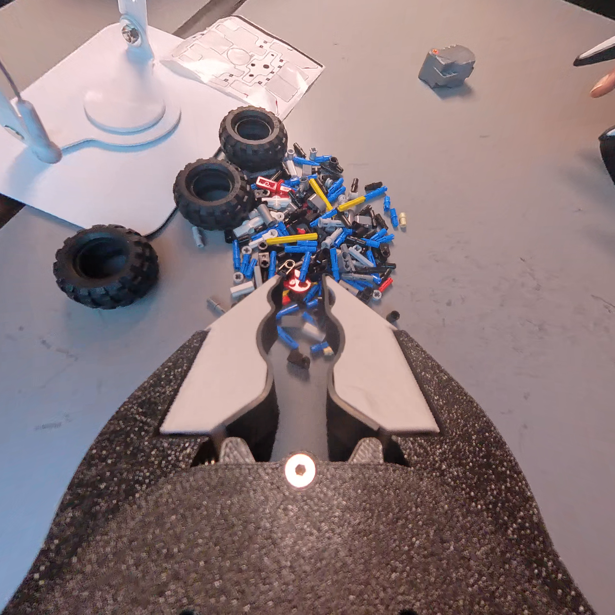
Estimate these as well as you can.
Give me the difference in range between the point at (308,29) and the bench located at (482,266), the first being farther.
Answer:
I'd say 0.081 metres.
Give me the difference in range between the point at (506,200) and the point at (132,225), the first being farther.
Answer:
I'd say 0.056 metres.
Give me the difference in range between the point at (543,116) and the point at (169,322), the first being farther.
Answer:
I'd say 0.122 metres.
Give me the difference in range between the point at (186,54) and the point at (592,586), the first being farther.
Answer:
I'd say 0.099 metres.
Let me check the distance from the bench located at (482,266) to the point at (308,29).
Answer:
I'd say 0.335 metres.
